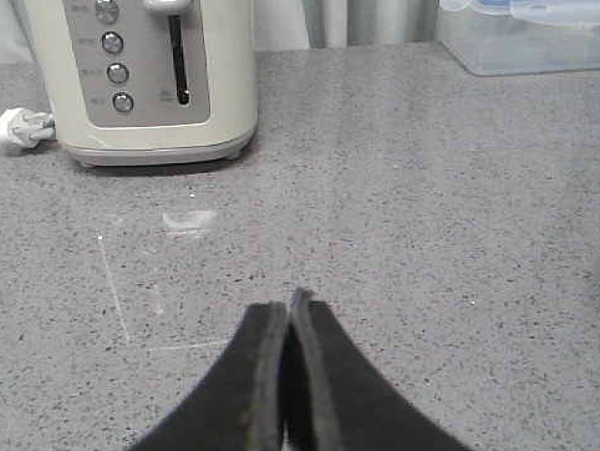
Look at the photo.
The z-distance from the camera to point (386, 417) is 79 millimetres.
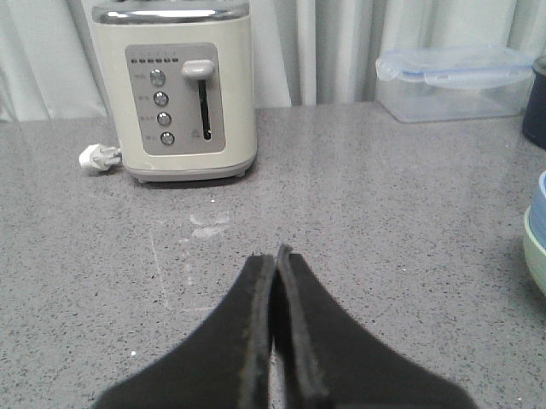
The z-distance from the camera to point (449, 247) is 364 millimetres.
